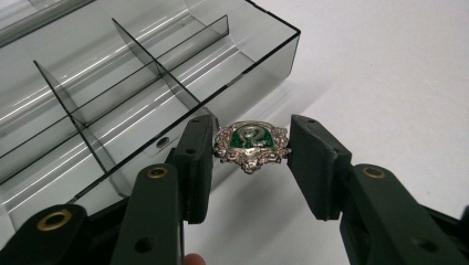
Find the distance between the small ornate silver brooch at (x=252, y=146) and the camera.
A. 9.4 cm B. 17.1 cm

A

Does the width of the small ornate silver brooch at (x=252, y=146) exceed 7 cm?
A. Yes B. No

B

